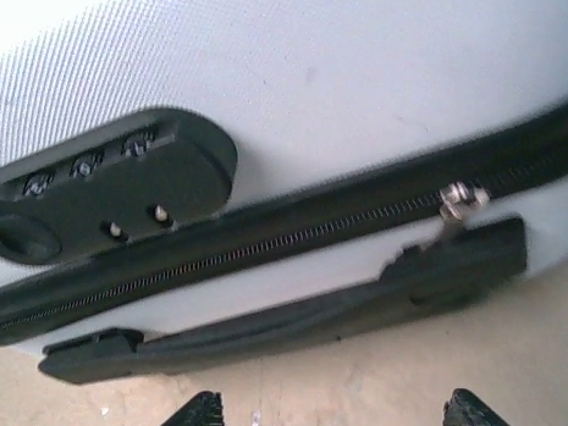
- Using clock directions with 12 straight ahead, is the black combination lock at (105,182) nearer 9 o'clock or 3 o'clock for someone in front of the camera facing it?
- 3 o'clock.
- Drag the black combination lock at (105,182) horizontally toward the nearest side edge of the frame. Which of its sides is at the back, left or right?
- Right.
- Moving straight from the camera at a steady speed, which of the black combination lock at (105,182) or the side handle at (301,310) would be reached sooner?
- The black combination lock.
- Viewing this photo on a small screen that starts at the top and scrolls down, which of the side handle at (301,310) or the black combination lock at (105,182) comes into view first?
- The black combination lock.
